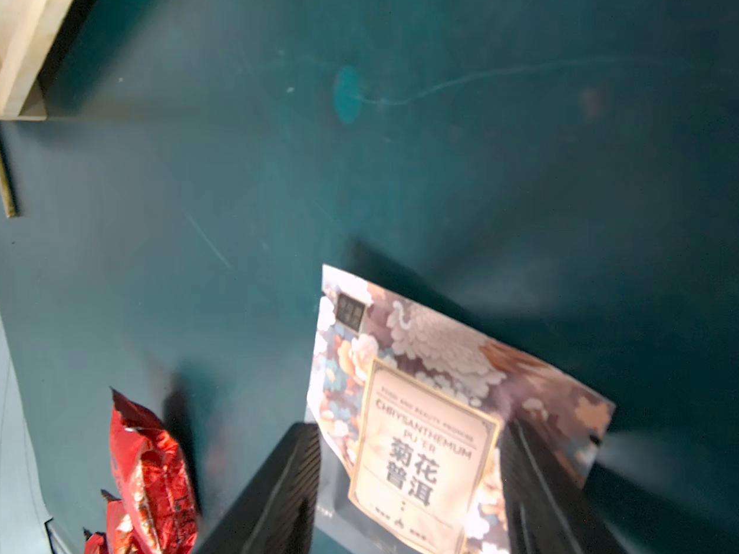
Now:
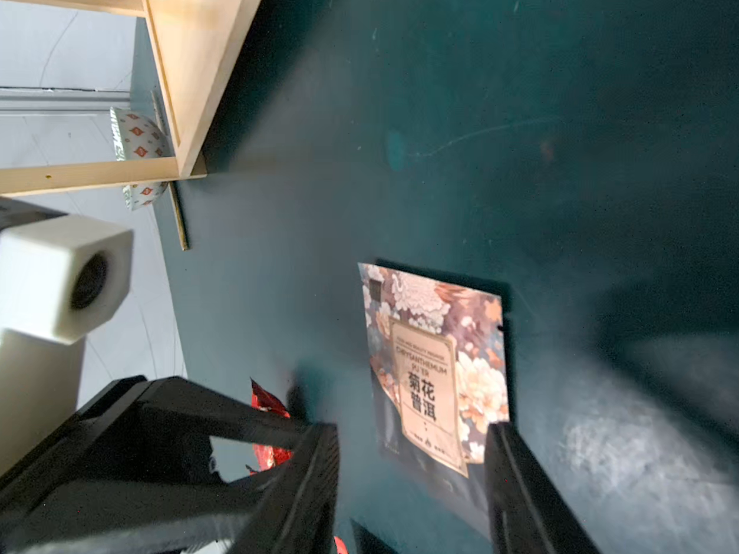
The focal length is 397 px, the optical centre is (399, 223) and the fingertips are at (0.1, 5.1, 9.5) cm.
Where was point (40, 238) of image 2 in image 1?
out of view
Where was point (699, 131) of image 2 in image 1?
out of view
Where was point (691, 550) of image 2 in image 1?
out of view
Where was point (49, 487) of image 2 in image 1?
out of view
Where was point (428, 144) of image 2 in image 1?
[402, 87]
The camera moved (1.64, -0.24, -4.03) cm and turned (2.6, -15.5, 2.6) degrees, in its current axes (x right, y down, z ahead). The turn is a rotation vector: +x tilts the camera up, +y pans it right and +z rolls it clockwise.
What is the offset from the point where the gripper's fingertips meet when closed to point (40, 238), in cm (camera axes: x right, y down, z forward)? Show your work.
In image 1: out of view, so can't triangulate
Estimated depth ~ 11.9 cm
Right of the camera = (x - centre x) * depth / focal length = (40 - 399) * 11.9 / 397 = -10.8 cm
Down from the camera = (y - centre y) * depth / focal length = (238 - 223) * 11.9 / 397 = 0.4 cm
From the fingertips = (right, down, depth) - fingertips = (-10.8, 0.4, 11.9) - (0.1, 5.1, 9.5) = (-10.9, -4.7, 2.4) cm
Would the fingertips close on that exact spot? no
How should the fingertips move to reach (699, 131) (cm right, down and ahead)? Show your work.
In image 1: out of view, so can't triangulate
Estimated depth ~ 8.0 cm
Right of the camera ~ 6.1 cm
Down from the camera ~ -1.7 cm
From the fingertips = (right, down, depth) - fingertips = (6.1, -1.7, 8.0) - (0.1, 5.1, 9.5) = (6.0, -6.8, -1.5) cm
Would the fingertips close on that exact spot? no
